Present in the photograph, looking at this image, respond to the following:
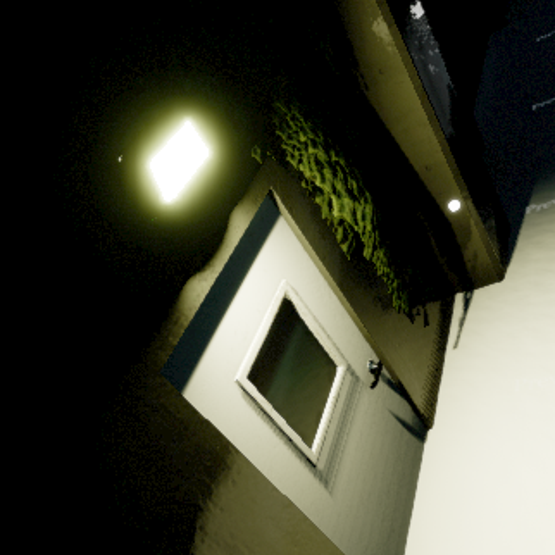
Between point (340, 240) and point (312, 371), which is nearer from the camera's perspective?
point (312, 371)

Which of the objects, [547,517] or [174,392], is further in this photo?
[547,517]

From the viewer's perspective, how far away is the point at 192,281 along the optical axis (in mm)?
2672

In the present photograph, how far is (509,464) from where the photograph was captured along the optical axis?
12.2ft

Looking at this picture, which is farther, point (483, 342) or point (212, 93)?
point (483, 342)

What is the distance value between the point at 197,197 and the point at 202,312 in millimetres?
578

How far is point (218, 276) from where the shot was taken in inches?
114

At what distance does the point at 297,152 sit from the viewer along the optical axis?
11.9 feet

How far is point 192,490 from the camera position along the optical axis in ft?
7.49

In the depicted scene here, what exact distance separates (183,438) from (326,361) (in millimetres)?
1398

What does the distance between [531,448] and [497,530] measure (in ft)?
2.22

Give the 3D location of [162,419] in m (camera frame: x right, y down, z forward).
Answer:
(-0.48, 0.61, 2.29)

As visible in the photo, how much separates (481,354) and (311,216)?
2.16m

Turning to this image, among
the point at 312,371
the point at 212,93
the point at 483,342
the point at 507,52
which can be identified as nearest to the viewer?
the point at 212,93

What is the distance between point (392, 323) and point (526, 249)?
85.5 inches

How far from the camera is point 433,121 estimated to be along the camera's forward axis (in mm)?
4716

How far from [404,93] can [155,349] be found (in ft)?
10.6

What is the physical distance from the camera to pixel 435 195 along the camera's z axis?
200 inches

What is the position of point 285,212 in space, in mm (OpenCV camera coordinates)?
(53, -365, 3518)

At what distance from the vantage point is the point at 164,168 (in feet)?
8.18

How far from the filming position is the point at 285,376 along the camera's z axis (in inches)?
123

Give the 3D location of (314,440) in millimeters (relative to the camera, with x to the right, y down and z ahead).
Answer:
(219, 984, 3177)

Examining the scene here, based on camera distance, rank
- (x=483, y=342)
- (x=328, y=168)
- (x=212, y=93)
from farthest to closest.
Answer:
(x=483, y=342) → (x=328, y=168) → (x=212, y=93)
